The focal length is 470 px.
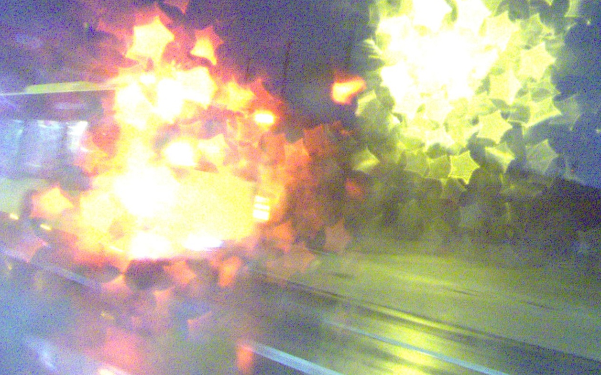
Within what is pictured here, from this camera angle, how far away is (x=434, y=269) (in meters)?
13.3

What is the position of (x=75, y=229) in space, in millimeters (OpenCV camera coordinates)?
(-3566, 650, 7961)

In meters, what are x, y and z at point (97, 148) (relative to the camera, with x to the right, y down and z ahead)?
(-3.11, -0.57, 7.70)

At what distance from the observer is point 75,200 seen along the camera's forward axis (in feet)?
26.5

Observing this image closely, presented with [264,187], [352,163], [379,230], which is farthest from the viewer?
[352,163]

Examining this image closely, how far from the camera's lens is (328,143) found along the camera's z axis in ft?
107

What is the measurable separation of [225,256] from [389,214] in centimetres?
1841

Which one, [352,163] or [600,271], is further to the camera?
[352,163]

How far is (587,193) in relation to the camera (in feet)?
159

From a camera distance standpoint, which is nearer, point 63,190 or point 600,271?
point 63,190

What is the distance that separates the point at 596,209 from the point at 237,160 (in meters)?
51.4

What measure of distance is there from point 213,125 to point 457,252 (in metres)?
14.1

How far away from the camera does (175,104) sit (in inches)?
271

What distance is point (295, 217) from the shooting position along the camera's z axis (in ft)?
72.0

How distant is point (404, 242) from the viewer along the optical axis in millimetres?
20099

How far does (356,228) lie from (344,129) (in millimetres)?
14508

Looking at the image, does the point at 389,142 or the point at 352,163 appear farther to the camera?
the point at 389,142

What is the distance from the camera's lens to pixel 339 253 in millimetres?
14219

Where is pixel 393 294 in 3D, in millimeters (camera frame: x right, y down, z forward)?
(1790, 1961, 8822)

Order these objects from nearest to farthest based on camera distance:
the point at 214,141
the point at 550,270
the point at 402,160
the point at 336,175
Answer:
the point at 214,141 < the point at 550,270 < the point at 336,175 < the point at 402,160

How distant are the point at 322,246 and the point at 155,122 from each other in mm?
9605

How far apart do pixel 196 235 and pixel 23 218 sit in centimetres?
409

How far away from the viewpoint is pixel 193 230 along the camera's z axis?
7.24 meters
